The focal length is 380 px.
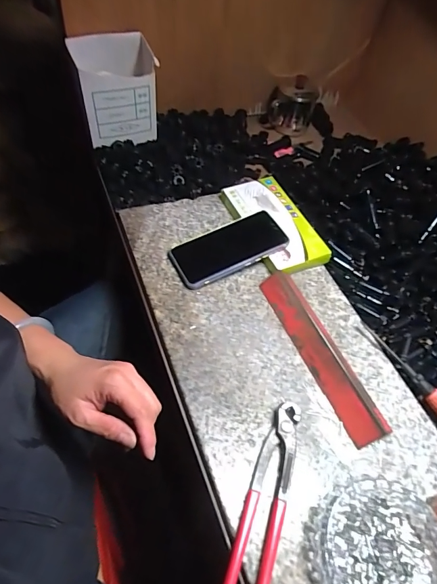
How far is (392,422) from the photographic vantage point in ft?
1.445

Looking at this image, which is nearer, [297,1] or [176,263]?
[176,263]

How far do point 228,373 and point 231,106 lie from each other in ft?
1.923

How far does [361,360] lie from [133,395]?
290 millimetres

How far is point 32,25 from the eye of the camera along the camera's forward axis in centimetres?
88.2

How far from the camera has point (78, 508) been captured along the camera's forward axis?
41.8cm

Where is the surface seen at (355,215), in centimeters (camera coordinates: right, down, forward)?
(21.7, -12.1, 60.7)

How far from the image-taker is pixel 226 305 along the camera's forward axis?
0.504m

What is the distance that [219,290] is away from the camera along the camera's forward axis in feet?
1.696

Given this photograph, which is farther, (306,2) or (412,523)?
(306,2)

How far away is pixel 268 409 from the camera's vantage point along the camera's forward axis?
16.84 inches

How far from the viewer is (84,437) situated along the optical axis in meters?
0.930

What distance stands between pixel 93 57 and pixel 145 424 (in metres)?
0.517

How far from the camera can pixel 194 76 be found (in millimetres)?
691

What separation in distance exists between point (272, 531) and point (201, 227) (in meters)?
0.397

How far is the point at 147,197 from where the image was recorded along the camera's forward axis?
24.44 inches

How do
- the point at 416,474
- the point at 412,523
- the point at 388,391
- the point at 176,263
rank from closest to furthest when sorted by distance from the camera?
the point at 412,523
the point at 416,474
the point at 388,391
the point at 176,263

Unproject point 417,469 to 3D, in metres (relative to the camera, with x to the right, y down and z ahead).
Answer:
(0.213, 0.190, 0.409)

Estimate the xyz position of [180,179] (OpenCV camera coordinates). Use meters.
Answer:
(-0.063, -0.187, 0.639)

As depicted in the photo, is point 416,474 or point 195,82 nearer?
point 416,474

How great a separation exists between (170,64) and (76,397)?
1.906 feet

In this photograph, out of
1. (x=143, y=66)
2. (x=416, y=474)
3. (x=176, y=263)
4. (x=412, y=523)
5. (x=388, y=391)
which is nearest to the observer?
(x=412, y=523)

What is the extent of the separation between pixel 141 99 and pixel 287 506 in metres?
0.595
